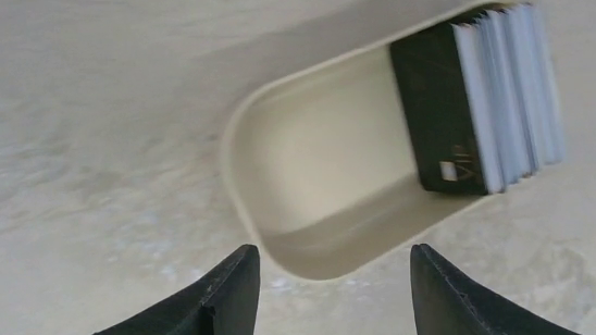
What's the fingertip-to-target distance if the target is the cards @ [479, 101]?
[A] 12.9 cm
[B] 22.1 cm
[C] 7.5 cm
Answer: [A] 12.9 cm
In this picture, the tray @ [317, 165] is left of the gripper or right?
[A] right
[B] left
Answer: [B] left
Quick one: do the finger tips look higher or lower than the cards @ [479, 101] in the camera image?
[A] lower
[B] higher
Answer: [A] lower
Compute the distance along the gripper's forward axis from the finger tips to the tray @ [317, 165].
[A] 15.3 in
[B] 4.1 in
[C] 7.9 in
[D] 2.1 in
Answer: [B] 4.1 in
